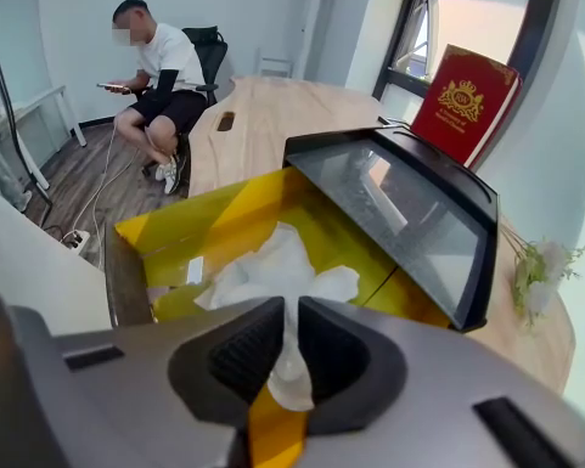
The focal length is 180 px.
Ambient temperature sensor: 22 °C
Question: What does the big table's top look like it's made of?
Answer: Light-coloured wood.

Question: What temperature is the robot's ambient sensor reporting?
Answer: The ambient temperature sensor reads 22 °C.

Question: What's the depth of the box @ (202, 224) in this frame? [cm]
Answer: About 16.3 cm.

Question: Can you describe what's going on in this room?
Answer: A gripper is over an open box with a yellow interior and a dark-framed lid, with crumpled white material between its jaws. The box is by a light wooden table, near a red book-like object with a gold emblem and some white flowers. In the background, a person in a white shirt and black shorts sits on a chair holding a device.

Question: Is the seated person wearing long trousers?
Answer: No, black shorts.

